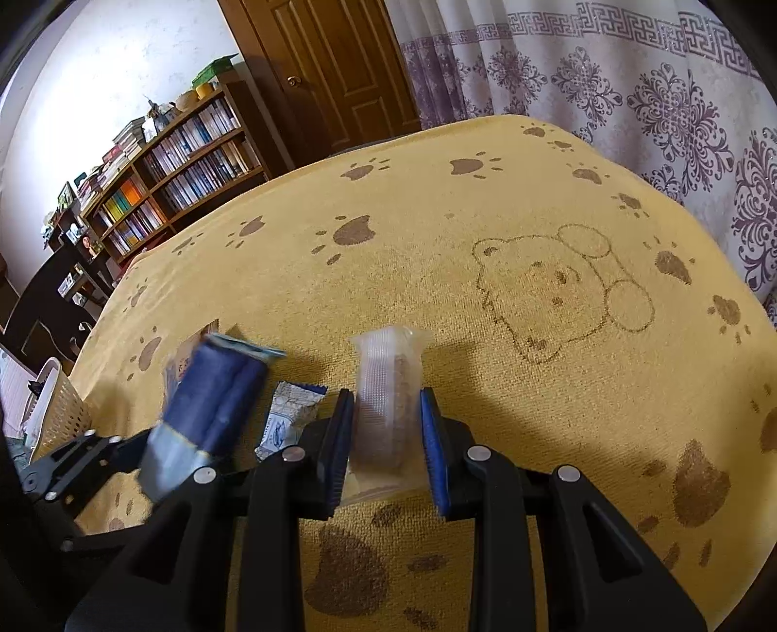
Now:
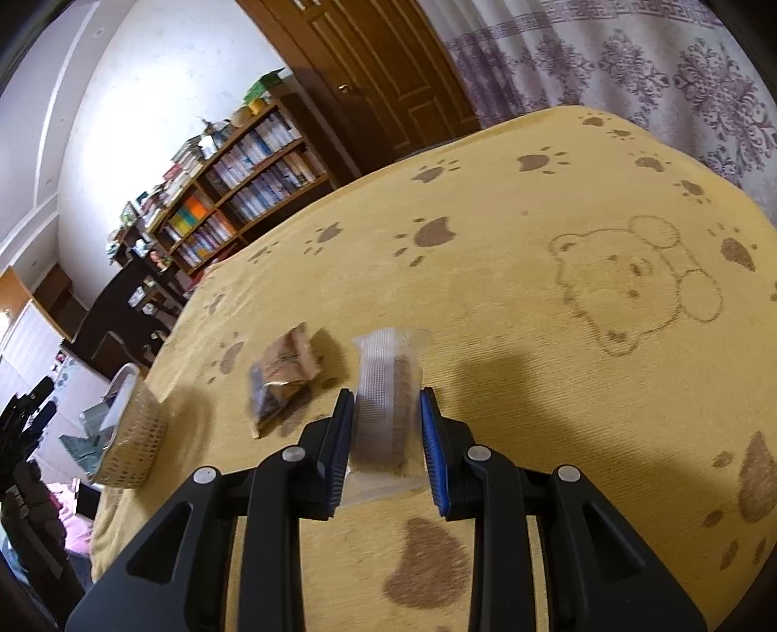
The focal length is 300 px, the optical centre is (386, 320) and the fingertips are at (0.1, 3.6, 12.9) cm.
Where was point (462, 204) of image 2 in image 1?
[387, 203]
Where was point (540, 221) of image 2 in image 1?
[465, 224]
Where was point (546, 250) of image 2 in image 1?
[468, 254]
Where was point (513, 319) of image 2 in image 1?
[427, 322]
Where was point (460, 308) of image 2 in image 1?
[373, 309]
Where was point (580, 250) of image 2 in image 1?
[503, 255]
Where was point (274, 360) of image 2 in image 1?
[187, 357]
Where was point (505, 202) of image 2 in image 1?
[430, 203]
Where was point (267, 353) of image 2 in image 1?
[181, 349]
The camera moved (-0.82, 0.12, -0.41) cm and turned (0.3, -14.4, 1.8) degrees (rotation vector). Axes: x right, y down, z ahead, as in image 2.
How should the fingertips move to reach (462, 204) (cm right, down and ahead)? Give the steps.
Same point in image 1: (387, 203)
Lens distortion: small
Corrected for the turn = (387, 203) rotated by (-0.3, 14.4, -1.8) degrees = (460, 200)
Disparity in y = 200 − 204 = -4 px, too small to triangulate
Estimated depth ≈ 25.9 cm
Right of the camera ≈ 7.0 cm
Down from the camera ≈ -10.8 cm
Offset = (right, down, depth) − fingertips = (7.0, -10.8, 25.9) − (0.1, 3.6, 12.9) = (6.9, -14.4, 13.0) cm
Between the fingers? no
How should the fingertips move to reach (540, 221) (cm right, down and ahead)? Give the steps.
Same point in image 1: (465, 224)
Lens distortion: too large to triangulate
Estimated depth ≈ 19.3 cm
Right of the camera ≈ 11.5 cm
Down from the camera ≈ -7.3 cm
Offset = (right, down, depth) − fingertips = (11.5, -7.3, 19.3) − (0.1, 3.6, 12.9) = (11.4, -10.9, 6.4) cm
Between the fingers? no
